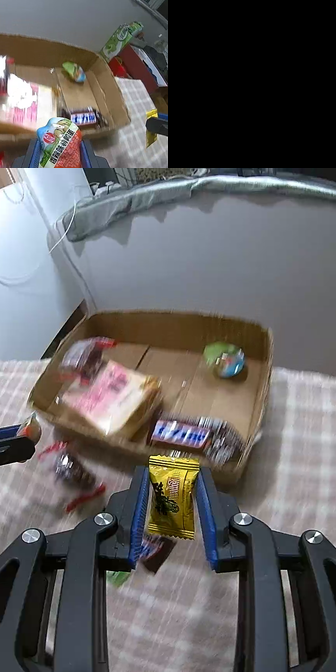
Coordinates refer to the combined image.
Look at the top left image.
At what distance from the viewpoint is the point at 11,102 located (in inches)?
7.30

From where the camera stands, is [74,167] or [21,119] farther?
[21,119]

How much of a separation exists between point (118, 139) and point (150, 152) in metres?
0.11

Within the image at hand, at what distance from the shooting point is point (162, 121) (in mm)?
167

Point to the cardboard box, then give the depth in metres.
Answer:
[115, 96], 0.293 metres

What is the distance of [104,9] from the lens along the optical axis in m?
0.74

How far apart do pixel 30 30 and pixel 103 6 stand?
373mm

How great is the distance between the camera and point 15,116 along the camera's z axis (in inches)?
6.92

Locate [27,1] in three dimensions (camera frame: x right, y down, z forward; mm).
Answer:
(-208, -335, 541)

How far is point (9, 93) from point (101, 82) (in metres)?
0.19

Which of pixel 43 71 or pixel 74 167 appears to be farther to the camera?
pixel 43 71

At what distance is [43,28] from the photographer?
689mm

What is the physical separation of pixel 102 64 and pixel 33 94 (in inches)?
6.52

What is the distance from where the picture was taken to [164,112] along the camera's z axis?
1066 millimetres

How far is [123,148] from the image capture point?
29.5cm

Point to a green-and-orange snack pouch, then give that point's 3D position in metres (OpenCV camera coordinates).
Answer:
[59,149], at (-0.017, 0.047, 0.107)

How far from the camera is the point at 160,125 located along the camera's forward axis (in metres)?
0.17

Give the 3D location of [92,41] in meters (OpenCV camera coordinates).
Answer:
(0.057, -0.249, 0.921)
